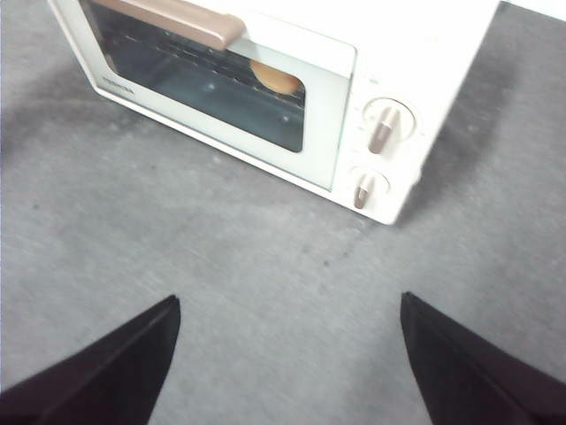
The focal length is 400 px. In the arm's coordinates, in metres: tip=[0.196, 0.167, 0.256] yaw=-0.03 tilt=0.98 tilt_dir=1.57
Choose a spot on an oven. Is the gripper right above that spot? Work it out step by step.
Oven: at (416, 53)
Spot straight below the gripper: (301, 420)
Error right in the image: about 0.071 m
Error up in the image: about 0.164 m
Image right, in the arm's axes = (cos(yaw), sin(yaw)) = (cos(-0.03), sin(-0.03)) = (1.000, -0.030)
Image up, in the arm's axes = (-sin(yaw), cos(yaw)) = (0.030, 1.000)
Move = error right * image right + error up * image up = 0.071 * (1.000, -0.030) + 0.164 * (0.030, 1.000) = (0.076, 0.162) m
Target = tip + move = (0.196, 0.167) + (0.076, 0.162) = (0.272, 0.329) m
Distance to move = sqrt(0.076^2 + 0.162^2) = 0.179 m
Lined up (within 0.02 m)? 0.179 >= 0.02, so no
